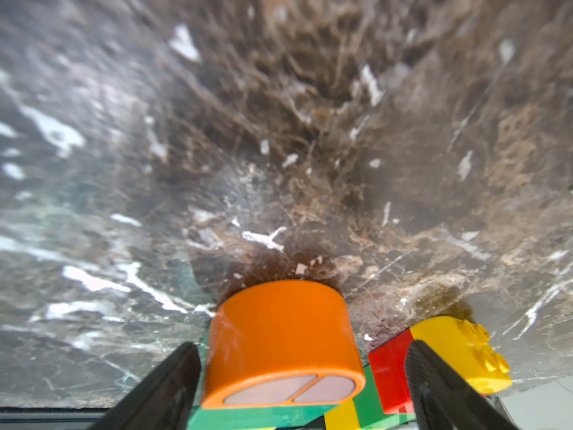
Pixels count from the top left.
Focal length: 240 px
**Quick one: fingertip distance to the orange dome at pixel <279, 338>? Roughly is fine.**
2 cm from the fingertips.

